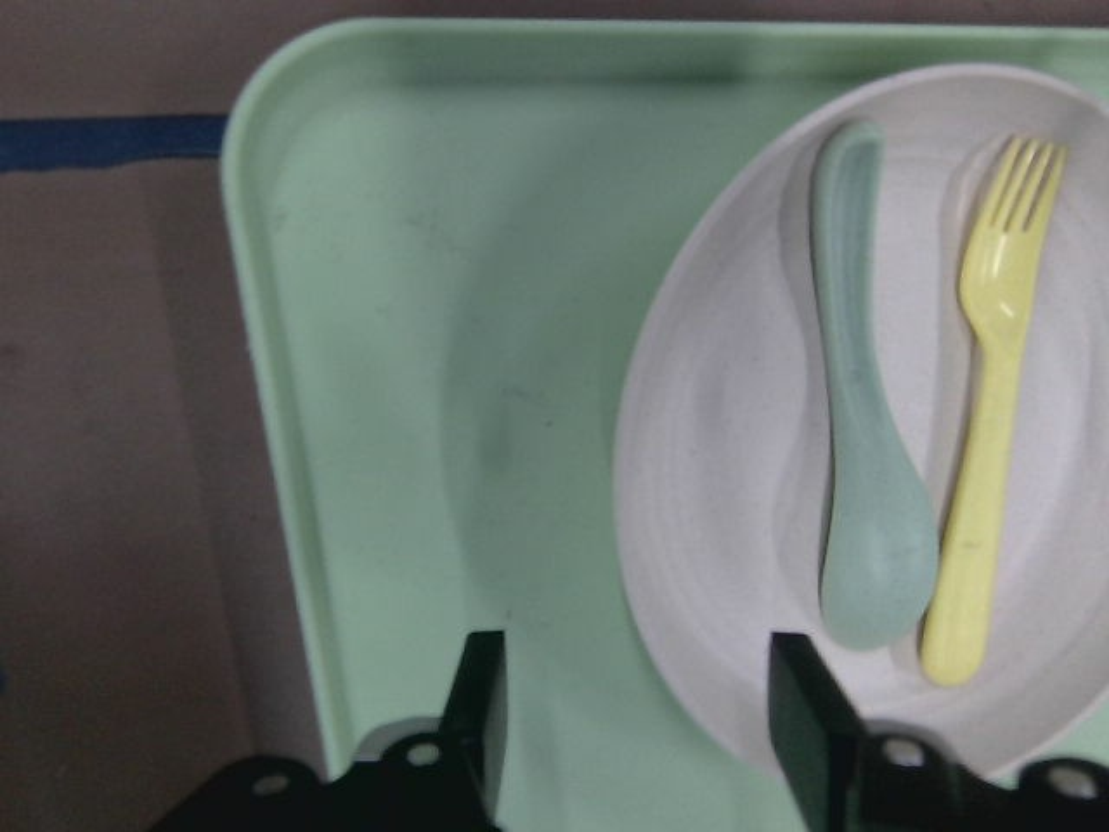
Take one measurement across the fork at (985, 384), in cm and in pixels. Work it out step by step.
Real size ≈ 16.2 cm
Opposite edges: (937, 682), (1025, 140)
Apparent size = sqrt((1025 - 937)^2 + (682 - 140)^2) = 549 px
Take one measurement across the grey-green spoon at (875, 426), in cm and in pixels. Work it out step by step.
Real size ≈ 15.2 cm
Opposite edges: (868, 121), (881, 645)
Apparent size = sqrt((881 - 868)^2 + (645 - 121)^2) = 524 px
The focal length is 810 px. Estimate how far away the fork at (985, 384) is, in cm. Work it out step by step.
Depth = focal length * real size / apparent size = 810 * 16.2 / 549 = 23.9 cm
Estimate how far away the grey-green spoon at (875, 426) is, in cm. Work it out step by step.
Depth = focal length * real size / apparent size = 810 * 15.2 / 524 = 23.5 cm
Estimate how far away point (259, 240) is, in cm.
18.6
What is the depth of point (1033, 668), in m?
0.26
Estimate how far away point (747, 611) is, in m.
0.24
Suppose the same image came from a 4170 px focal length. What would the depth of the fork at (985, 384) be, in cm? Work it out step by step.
Depth = focal length * real size / apparent size = 4170 * 16.2 / 549 = 123.0 cm
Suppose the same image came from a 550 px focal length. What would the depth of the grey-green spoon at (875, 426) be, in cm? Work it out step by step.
Depth = focal length * real size / apparent size = 550 * 15.2 / 524 = 16.0 cm
